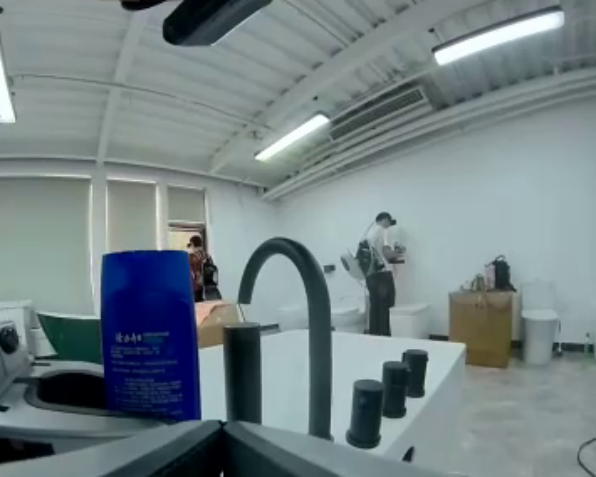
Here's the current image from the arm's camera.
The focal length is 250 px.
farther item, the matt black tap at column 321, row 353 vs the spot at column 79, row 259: spot at column 79, row 259
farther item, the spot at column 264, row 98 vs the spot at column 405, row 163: spot at column 405, row 163
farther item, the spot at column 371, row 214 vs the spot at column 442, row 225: spot at column 371, row 214
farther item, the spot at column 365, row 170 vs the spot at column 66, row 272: spot at column 365, row 170
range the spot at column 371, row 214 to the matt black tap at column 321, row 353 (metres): 3.63
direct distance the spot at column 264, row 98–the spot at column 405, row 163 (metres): 1.91
